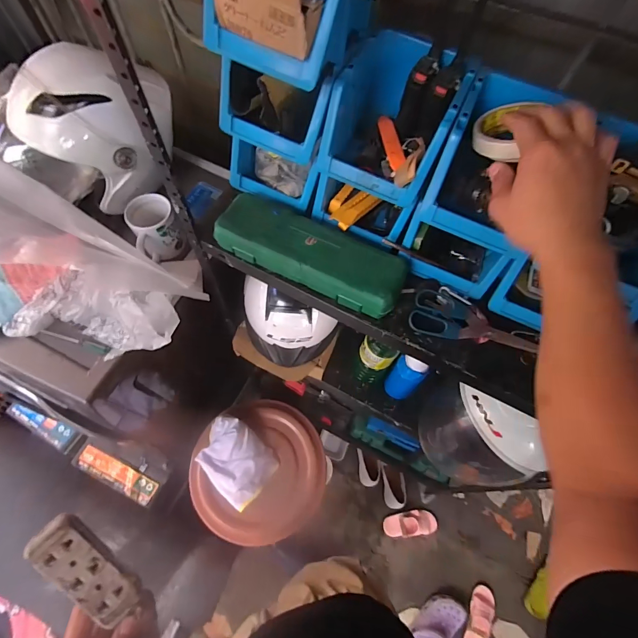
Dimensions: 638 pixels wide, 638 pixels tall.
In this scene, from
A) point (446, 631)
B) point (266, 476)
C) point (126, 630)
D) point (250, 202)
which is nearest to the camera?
point (126, 630)

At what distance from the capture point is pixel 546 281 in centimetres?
32.0

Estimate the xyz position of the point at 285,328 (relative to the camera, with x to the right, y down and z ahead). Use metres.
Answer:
(-0.068, 0.020, 0.727)

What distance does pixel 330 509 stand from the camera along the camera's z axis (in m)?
1.25

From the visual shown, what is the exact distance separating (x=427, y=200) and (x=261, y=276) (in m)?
0.27

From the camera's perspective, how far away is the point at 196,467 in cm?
97.0

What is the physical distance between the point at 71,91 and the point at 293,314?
0.53 m

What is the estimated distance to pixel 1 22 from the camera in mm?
913

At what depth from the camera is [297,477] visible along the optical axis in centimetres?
99.4

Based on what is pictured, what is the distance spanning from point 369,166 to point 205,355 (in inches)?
41.53

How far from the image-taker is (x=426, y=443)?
2.568ft

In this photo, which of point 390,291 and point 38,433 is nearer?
point 390,291

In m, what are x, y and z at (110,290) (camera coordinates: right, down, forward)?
(-0.323, -0.044, 0.544)

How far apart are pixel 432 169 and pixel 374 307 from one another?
0.18 metres

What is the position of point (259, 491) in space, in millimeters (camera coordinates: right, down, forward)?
(-163, 472, 968)

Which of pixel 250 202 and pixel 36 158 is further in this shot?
pixel 36 158

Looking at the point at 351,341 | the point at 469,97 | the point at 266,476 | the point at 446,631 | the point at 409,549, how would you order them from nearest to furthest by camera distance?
the point at 469,97
the point at 351,341
the point at 266,476
the point at 446,631
the point at 409,549

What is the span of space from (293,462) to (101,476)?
2.000 feet

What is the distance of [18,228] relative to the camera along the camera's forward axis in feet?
1.86

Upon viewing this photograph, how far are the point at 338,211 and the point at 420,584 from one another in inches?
52.27

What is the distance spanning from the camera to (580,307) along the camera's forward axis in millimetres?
303

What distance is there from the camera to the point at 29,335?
0.61 m

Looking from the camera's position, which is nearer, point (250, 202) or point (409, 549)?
point (250, 202)
